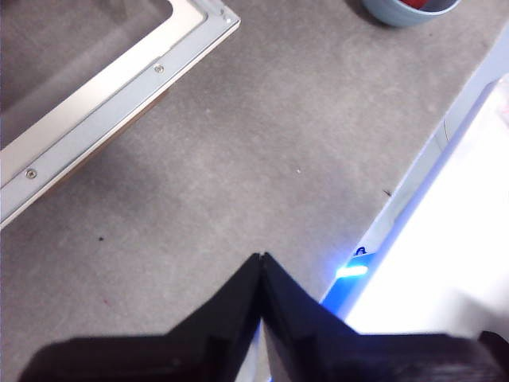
Give the along-axis distance from the fingertip plane to the blue bowl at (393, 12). Use cm. Leave out the unit. 31.0
How far to the left or right of where the gripper is pointing is the blue bowl, in cm? Leave out the unit. Count right as positive. +14.0
How far should the fingers shift up or down, in the wrist frame, to be in line with the blue bowl, in cm? Leave out the unit. Count down as positive. -11.5
